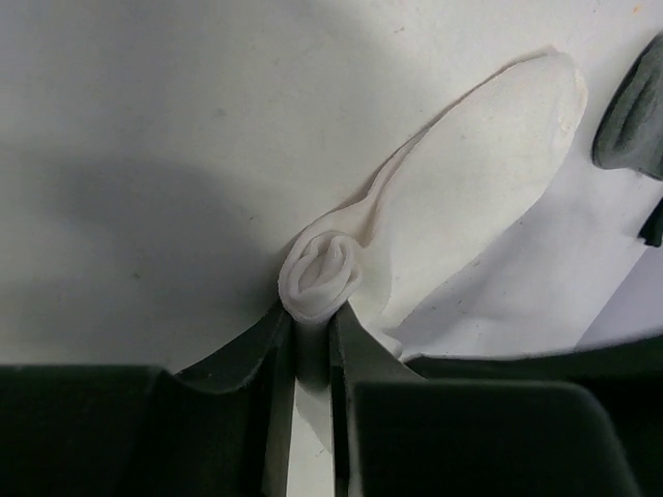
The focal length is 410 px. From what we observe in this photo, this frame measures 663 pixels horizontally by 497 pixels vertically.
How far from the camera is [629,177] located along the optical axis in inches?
13.52

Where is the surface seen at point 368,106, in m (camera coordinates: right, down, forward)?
(0.012, -0.046, 0.127)

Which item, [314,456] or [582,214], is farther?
[582,214]

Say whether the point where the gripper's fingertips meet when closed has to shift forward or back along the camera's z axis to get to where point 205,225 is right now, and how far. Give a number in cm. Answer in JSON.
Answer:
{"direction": "back", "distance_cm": 3.6}

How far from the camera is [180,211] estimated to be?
0.107 m

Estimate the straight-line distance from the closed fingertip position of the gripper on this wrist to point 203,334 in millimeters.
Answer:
40

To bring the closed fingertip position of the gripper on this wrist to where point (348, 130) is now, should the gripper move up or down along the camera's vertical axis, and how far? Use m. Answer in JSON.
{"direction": "up", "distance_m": 0.056}

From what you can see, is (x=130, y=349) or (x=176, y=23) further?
(x=130, y=349)

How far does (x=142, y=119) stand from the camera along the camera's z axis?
8.9 cm

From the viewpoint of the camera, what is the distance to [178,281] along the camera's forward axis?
0.117 m

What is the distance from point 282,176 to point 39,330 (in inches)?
2.93

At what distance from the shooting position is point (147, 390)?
3.3cm

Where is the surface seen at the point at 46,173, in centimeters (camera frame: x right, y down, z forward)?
(-5.9, -1.6, 8.3)

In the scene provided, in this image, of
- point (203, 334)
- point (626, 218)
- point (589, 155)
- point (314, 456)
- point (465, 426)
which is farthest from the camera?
point (626, 218)

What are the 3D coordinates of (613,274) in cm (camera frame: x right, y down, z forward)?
(36.7, 3.1, 51.9)

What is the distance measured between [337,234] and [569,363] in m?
0.115

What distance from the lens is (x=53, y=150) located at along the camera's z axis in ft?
0.270

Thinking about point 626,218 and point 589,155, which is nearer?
point 589,155

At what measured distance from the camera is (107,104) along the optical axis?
0.084 metres

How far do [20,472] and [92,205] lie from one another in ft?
0.247

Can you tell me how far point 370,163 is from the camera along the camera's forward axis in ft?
0.463

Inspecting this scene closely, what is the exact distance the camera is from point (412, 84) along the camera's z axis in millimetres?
135

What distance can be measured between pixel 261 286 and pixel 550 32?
15.7cm

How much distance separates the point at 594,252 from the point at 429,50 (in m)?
0.355

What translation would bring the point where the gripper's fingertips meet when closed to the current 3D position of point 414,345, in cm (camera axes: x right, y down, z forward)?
(5.7, 3.9, 9.4)

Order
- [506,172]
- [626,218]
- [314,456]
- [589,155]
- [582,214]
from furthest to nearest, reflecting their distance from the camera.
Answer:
[626,218] → [582,214] → [589,155] → [314,456] → [506,172]

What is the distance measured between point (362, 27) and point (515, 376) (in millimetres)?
143
